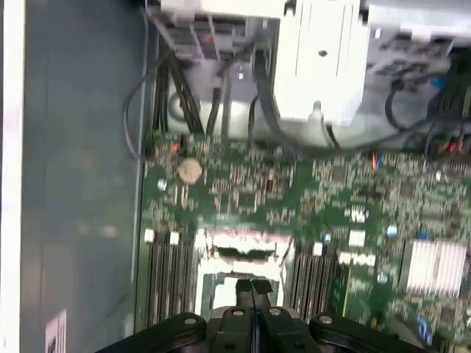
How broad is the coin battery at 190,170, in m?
The coin battery at 190,170 measures 0.02 m across.
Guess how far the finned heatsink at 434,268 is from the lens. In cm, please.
The estimated depth of the finned heatsink at 434,268 from the camera is 24 cm.
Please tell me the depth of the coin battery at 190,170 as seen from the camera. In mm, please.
Relative to the camera, the coin battery at 190,170 sits at a depth of 242 mm.
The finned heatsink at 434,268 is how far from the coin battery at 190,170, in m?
The distance from the coin battery at 190,170 to the finned heatsink at 434,268 is 0.22 m.
